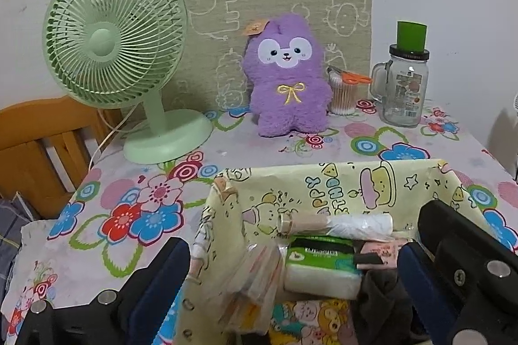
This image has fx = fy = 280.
Can you tell me which is farther away, the green desk fan or the purple plush toy? Return JSON. Answer: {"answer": "purple plush toy"}
Would the purple plush toy make it through a 0.2 metres-wide passage? Return JSON. Answer: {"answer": true}
How far does the camera sit from the pale yellow cartoon-print fabric basket? Report lengths in meters. Return JSON. Answer: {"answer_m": 0.22}
